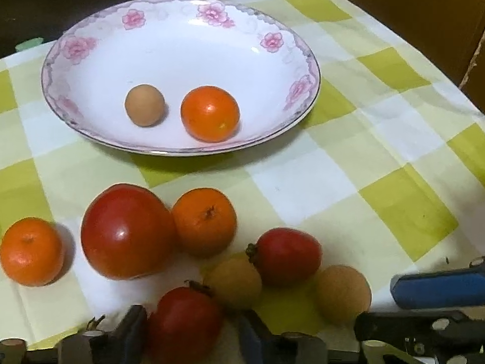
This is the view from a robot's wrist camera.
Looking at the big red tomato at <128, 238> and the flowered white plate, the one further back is the flowered white plate.
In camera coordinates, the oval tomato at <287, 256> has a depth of 0.168 metres.
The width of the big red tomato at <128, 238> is 0.042 metres.
